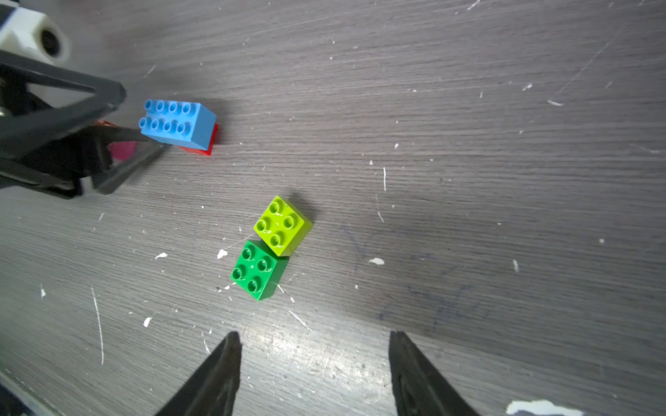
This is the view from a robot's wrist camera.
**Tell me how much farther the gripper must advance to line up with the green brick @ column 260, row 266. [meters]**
0.075 m.

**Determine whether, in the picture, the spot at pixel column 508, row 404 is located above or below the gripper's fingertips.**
Below.

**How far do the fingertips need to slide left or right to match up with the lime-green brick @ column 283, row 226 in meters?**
Left: 0.031 m.

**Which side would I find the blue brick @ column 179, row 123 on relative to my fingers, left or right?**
Left.

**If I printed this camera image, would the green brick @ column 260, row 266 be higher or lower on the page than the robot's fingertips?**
Higher.

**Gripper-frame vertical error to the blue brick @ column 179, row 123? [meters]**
Up: 0.061 m.

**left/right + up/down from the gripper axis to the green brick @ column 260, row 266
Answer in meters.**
Left: 0.048 m, down: 0.025 m.

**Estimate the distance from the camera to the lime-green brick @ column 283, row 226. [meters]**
0.169 m.

